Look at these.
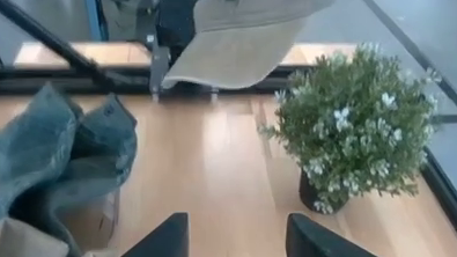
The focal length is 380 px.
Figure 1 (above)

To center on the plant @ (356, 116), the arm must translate right.
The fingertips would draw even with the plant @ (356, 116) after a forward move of 11 inches.
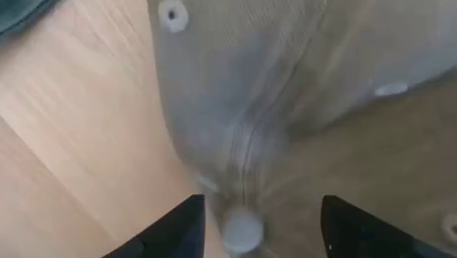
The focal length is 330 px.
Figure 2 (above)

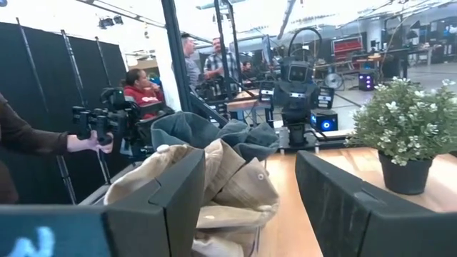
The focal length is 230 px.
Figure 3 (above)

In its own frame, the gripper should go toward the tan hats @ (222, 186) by 1 inch left and 5 inches down.
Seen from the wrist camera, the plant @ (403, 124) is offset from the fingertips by 12 inches right.
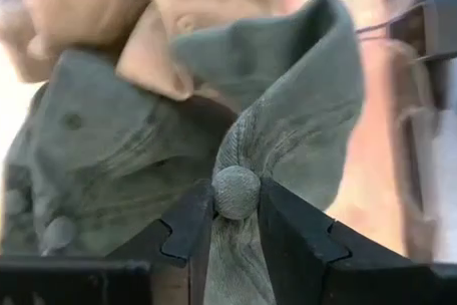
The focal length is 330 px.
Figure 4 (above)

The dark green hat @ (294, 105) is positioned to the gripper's right.
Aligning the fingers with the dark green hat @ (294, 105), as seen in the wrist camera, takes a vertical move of 1 inch up.
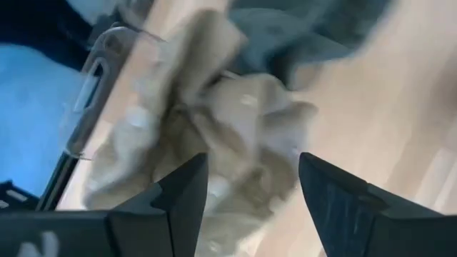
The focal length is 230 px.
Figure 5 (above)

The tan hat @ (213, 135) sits 8 inches from the camera.
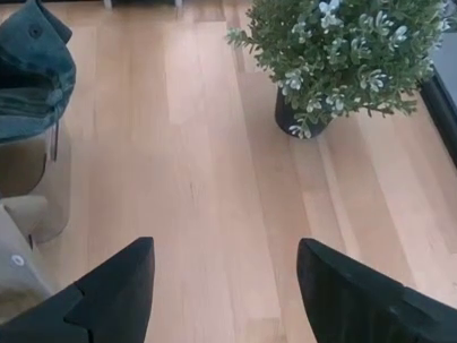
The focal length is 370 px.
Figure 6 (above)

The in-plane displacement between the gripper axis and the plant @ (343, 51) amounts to 5 inches right and 3 inches up.
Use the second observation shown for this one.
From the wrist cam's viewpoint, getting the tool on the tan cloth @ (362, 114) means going up.
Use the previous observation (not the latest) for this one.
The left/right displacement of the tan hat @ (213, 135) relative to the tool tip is 1 inch left.
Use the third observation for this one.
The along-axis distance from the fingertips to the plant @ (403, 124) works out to 11 inches.
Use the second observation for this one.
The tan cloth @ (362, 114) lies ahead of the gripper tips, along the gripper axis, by 1 inch.
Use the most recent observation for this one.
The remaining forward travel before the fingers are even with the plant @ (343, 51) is 9 inches.
